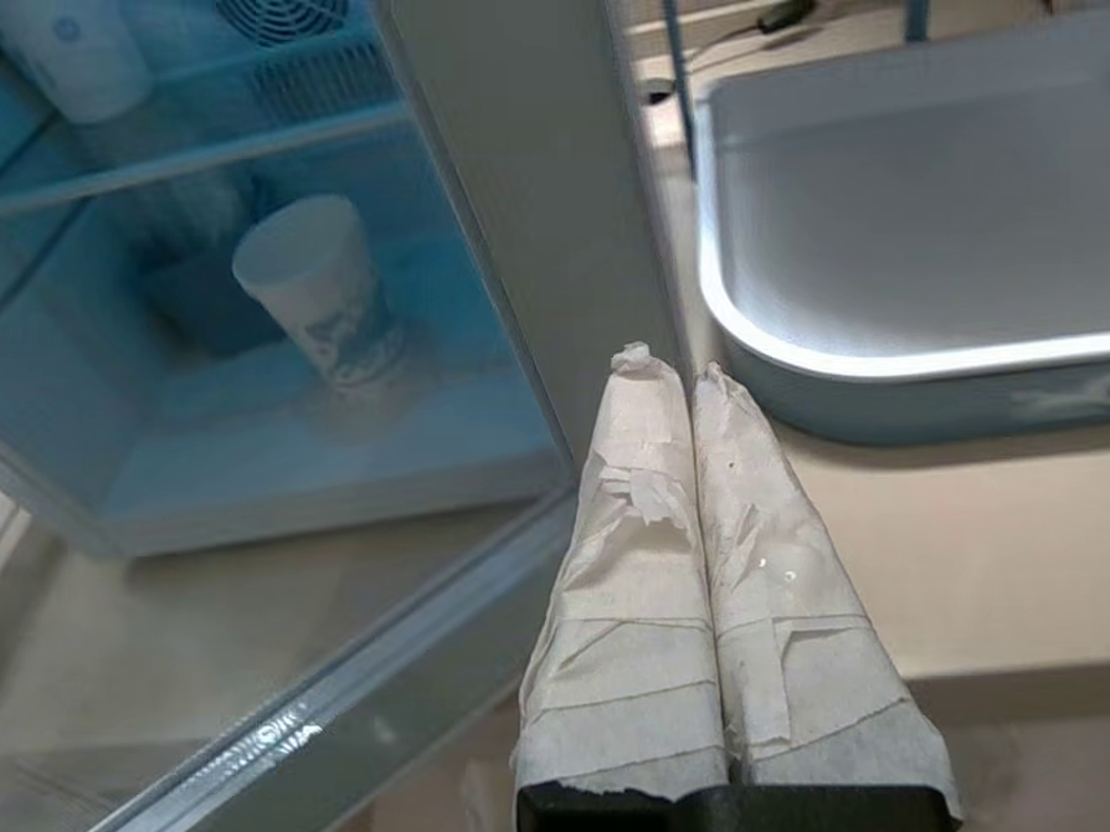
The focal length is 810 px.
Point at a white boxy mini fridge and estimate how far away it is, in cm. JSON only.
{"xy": [75, 138], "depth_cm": 48.1}
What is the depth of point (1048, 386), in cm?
41.1
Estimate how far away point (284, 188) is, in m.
0.54
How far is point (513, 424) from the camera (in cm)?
44.2
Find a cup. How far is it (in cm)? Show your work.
Location: (301, 258)
Edge pixels: (276, 213), (378, 373)
Apparent size = √((378 − 276)² + (373 − 213)²) = 190 px
Actual size ≈ 10.6 cm
Depth = focal length × actual size / apparent size = 810 × 10.6 / 190 = 45.2 cm
